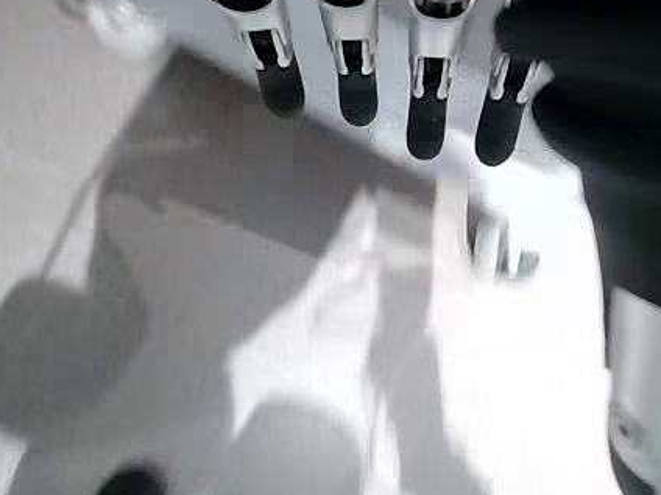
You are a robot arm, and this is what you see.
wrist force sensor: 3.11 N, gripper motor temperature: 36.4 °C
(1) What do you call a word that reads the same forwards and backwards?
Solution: A palindrome
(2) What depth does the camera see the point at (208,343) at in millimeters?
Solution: I'd estimate 620 mm.
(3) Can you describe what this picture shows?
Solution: Four black-tipped robot fingers hang in from the top over a pale surface covered in grey shadows, with dark, blurry robot parts along the right side.
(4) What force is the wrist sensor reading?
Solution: 3.11 N
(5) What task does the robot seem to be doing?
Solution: It isn't clear, as the hand is over a pale surface and isn't visibly holding anything.
